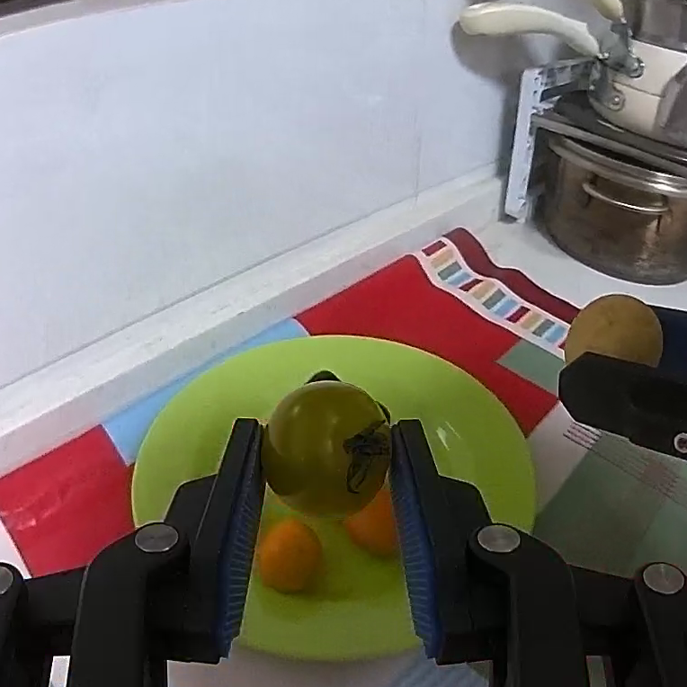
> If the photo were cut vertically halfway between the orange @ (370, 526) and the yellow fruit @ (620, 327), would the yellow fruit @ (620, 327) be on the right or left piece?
right
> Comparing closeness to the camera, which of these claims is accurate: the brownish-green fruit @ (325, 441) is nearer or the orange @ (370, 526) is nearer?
the brownish-green fruit is nearer
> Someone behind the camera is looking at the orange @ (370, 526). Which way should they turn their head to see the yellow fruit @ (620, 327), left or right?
right
